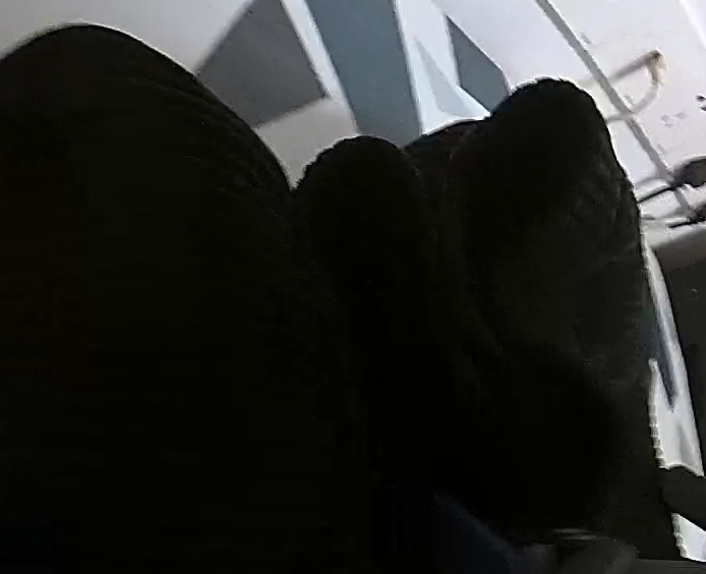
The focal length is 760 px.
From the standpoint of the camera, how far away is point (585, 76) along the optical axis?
0.579 meters

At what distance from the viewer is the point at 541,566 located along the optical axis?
0.330ft

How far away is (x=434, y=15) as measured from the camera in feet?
1.587

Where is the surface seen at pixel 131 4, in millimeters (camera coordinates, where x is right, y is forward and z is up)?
(-70, 233, 94)

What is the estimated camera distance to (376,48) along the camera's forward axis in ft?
1.263

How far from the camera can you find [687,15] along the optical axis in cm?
52.5

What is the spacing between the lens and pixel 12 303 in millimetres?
121

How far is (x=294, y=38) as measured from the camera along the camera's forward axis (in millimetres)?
315

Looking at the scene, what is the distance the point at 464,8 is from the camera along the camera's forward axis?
1.688 feet

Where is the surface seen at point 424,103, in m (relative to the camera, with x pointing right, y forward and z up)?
(0.041, 0.413, 0.100)

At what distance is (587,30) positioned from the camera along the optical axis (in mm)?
537

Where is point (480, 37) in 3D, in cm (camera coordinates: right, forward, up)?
(9.8, 54.1, 18.3)

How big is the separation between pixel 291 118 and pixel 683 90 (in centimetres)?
44.6
